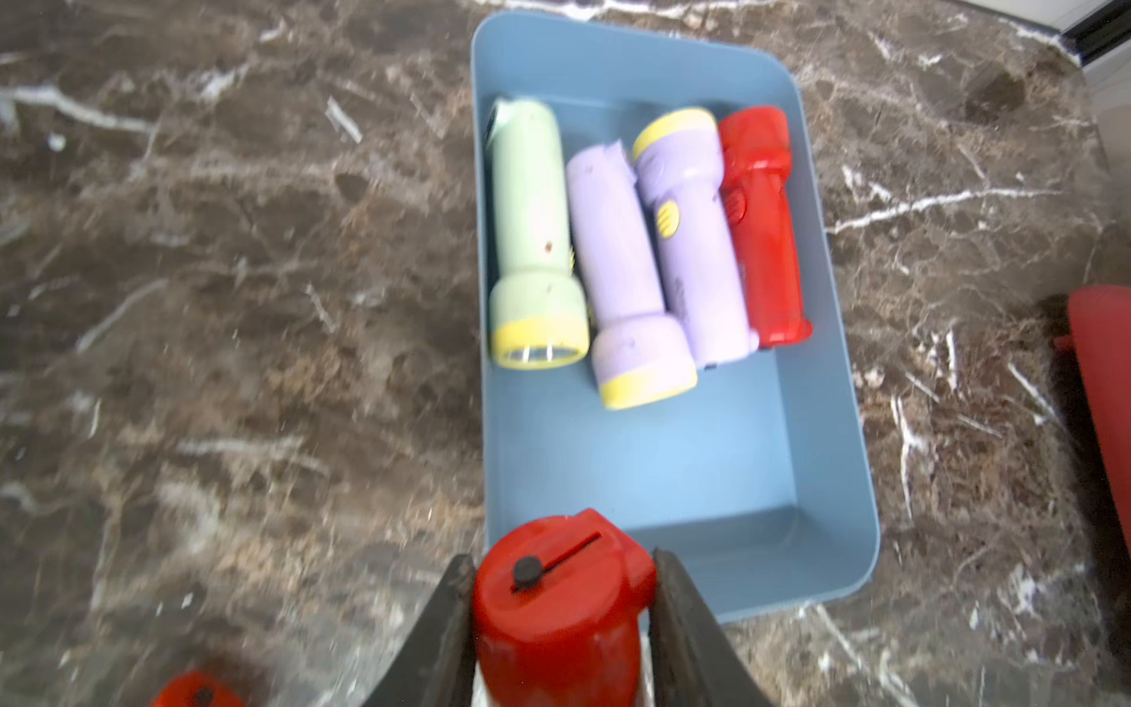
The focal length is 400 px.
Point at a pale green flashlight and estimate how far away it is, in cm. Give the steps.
Position in the image: (529, 245)
Edge pixels: (532, 100), (540, 369)
Size in the image = √((540 − 532)² + (369 − 100)²) = 269 px
Physical size ≈ 12.3 cm
Depth = focal length × physical size / size in the image = 400 × 12.3 / 269 = 18.3 cm
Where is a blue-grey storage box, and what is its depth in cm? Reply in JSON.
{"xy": [673, 458], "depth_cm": 21.5}
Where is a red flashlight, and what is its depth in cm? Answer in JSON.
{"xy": [560, 617], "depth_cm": 7.1}
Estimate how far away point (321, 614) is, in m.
0.170
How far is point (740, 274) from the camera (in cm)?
21.4
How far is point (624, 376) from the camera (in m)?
0.174
